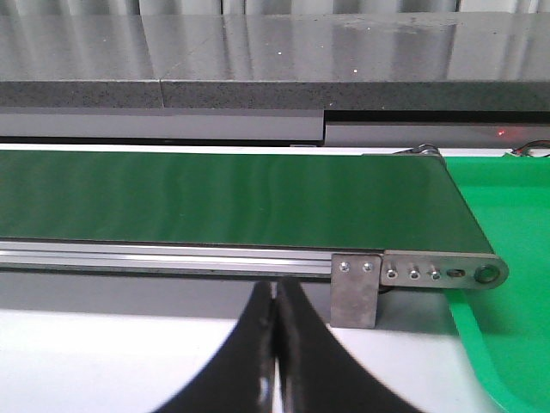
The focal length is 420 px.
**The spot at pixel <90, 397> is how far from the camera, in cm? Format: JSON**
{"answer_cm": 27.6}

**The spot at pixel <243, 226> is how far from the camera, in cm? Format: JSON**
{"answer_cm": 31.8}

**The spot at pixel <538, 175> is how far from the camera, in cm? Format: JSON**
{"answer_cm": 48.0}

